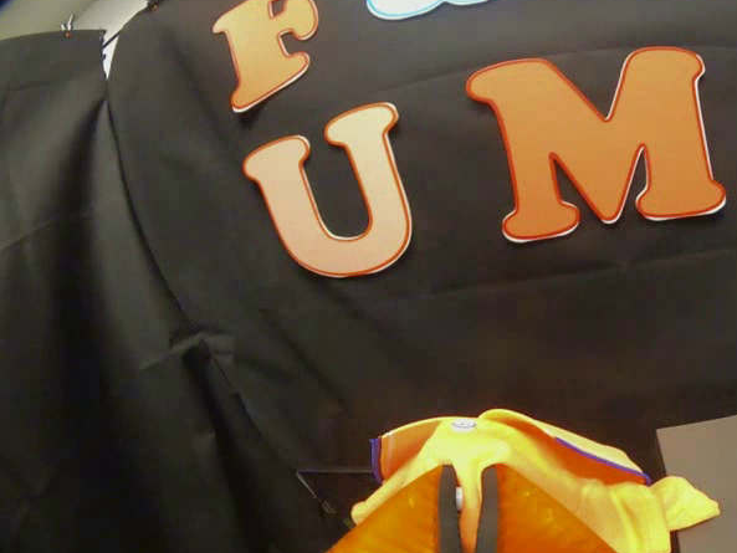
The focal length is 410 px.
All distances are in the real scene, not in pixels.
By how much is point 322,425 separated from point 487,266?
663 millimetres

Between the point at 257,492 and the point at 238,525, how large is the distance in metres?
0.13

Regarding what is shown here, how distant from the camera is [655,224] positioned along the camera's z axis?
0.52 metres

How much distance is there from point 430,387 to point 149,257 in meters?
0.73

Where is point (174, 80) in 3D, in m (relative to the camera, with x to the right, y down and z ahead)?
(-0.501, -0.533, 0.785)

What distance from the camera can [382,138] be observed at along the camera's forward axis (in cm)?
65.2

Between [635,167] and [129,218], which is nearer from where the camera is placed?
[635,167]

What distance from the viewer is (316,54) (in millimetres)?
646

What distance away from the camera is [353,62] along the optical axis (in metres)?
0.63

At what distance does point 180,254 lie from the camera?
88.6 centimetres

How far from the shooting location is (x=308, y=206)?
764 millimetres

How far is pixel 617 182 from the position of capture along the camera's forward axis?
20.65 inches

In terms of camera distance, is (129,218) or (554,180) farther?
(129,218)

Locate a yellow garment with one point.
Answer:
[520, 464]

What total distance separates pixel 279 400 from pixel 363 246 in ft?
1.73

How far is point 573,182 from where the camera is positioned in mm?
554

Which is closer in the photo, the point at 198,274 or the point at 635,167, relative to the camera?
the point at 635,167

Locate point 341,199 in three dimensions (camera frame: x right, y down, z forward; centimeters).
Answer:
(-5.4, -16.0, 73.1)
